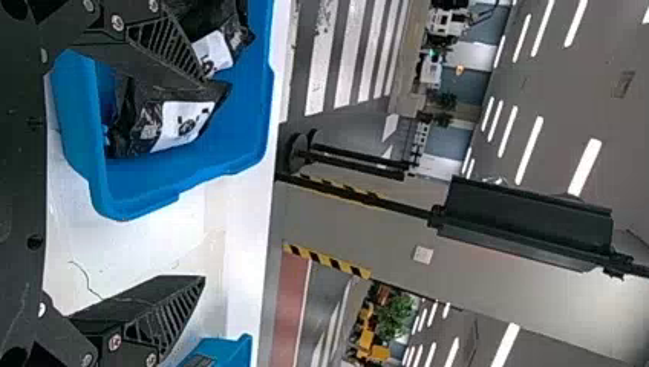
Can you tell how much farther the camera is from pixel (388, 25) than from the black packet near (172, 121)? Around 14.3 ft deeper.
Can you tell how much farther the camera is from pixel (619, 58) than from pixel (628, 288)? Around 5.0 ft deeper.
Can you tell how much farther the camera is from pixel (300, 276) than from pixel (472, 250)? Around 4.4 ft deeper.
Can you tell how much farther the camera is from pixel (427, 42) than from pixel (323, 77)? Around 20.1 ft deeper.
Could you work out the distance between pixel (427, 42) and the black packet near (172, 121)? Best guess: 32.5 ft.
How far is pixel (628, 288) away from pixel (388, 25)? The distance is about 13.2 ft.
